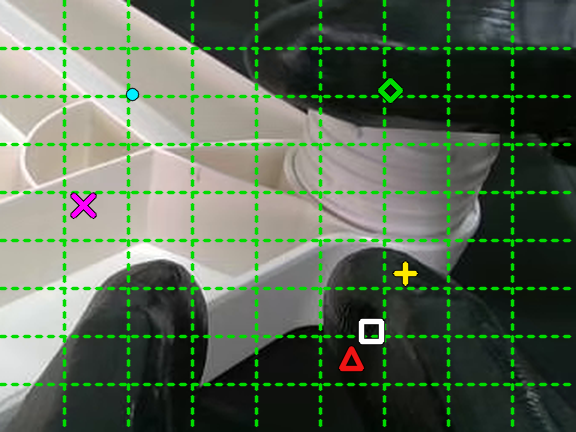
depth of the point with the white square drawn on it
It's about 83mm away.
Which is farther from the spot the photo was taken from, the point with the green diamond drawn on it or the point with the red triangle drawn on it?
The more distant is the point with the green diamond drawn on it.
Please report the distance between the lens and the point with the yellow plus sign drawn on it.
I'd say 87mm.
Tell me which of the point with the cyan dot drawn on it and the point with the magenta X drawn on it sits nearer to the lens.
Looks like the point with the magenta X drawn on it.
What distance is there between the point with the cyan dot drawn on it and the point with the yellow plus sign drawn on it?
approx 204mm
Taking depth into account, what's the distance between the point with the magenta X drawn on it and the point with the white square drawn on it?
About 111mm, straight-line.
